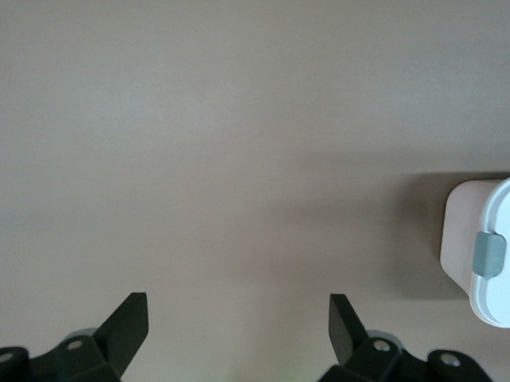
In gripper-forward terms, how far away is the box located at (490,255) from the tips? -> 26.7 centimetres from the fingertips.
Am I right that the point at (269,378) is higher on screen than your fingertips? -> No.
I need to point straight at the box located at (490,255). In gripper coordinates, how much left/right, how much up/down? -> The gripper should go 34.0 centimetres to the right and 4.7 centimetres down.
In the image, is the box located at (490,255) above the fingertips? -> Yes.
